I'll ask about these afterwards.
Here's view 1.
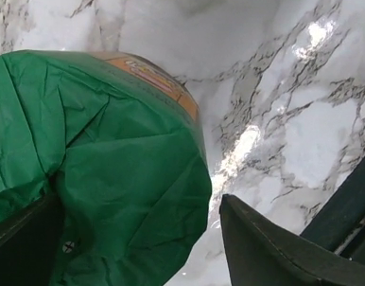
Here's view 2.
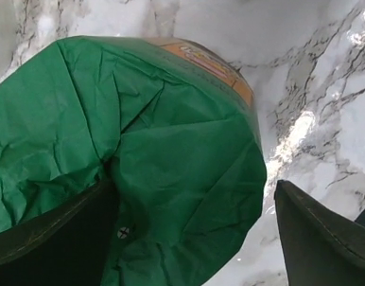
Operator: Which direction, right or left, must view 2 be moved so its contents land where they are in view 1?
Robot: Left.
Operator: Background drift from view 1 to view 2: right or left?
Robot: Right.
